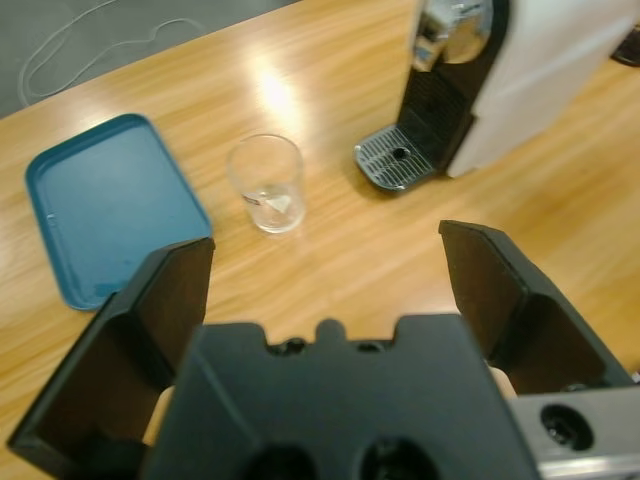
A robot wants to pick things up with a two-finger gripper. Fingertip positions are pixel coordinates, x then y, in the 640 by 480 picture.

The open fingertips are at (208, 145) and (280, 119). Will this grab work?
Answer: No

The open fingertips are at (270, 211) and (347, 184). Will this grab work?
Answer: No

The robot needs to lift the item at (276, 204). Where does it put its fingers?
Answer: [[224, 186], [307, 165]]

